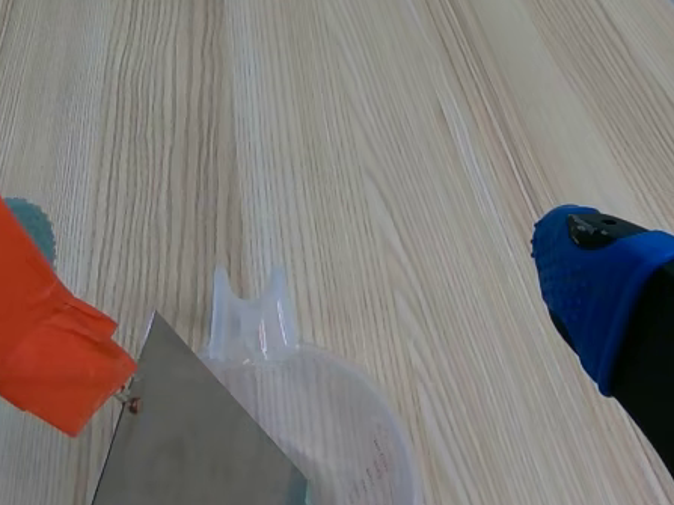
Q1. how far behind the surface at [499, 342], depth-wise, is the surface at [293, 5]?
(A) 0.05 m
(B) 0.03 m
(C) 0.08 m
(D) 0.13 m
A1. (D)

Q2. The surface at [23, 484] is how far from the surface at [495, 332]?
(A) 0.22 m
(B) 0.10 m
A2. (A)

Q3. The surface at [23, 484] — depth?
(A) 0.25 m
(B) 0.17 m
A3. (A)

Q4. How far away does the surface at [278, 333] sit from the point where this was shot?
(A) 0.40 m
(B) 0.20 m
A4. (B)

